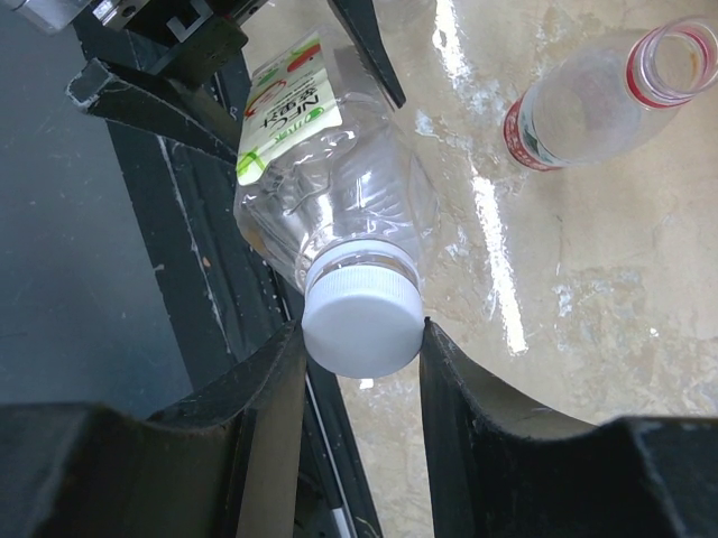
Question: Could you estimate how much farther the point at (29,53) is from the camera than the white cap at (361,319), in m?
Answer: Behind the white cap at (361,319), at a greater camera distance, sits the point at (29,53), by 0.275 meters.

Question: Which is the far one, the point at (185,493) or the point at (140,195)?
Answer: As for the point at (185,493) and the point at (140,195), the farther away is the point at (140,195).

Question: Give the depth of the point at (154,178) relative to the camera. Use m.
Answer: The range from the camera to the point at (154,178) is 0.414 meters.

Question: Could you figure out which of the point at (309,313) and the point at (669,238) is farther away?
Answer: Of the point at (309,313) and the point at (669,238), the one sitting further away is the point at (669,238).

